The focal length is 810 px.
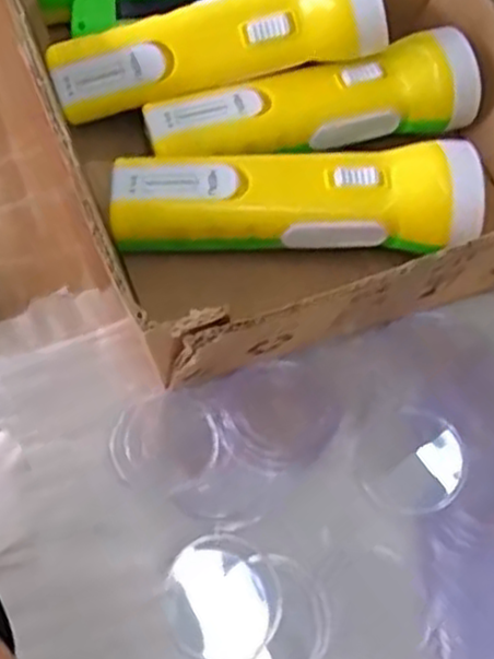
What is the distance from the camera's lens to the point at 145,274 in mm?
375

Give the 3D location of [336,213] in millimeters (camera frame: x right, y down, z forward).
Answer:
(39, -51, 352)

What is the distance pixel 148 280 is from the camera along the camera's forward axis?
375 mm

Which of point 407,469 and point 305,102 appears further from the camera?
point 305,102

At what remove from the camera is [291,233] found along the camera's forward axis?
14.10 inches

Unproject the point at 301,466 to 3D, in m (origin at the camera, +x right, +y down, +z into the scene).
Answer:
(0.022, 0.055, 0.341)

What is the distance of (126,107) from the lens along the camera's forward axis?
15.40 inches

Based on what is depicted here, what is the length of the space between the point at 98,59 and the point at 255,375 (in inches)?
6.64

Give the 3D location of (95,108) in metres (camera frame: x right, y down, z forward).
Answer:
(-0.075, -0.109, 0.389)

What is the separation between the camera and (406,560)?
329mm

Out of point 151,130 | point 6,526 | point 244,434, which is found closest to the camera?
point 6,526

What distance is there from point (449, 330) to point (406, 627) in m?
0.13

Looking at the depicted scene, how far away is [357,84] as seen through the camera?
0.39m

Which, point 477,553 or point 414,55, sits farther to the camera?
point 414,55

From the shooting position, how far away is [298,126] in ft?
1.27

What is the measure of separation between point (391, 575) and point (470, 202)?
0.16m

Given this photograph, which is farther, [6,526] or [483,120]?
[483,120]

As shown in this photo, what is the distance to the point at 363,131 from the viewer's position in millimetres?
399

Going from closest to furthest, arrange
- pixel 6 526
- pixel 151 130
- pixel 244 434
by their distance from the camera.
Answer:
pixel 6 526 → pixel 244 434 → pixel 151 130

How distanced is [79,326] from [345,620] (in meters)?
0.16

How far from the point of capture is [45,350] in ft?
1.17

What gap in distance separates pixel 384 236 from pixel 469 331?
2.30 inches

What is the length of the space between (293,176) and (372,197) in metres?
0.04
